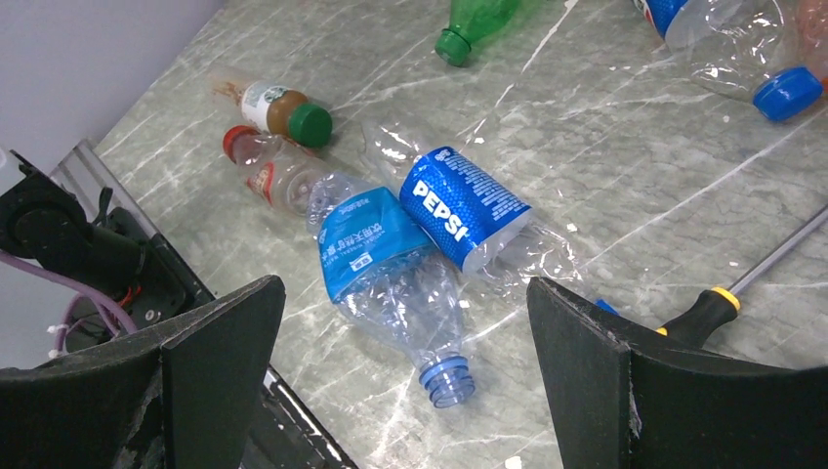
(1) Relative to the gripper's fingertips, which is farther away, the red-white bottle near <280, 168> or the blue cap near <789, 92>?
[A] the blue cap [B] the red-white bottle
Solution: A
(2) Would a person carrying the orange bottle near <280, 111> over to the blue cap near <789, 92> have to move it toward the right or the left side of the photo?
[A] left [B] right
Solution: B
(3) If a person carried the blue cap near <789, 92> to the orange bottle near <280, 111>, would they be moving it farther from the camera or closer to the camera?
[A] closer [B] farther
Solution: B
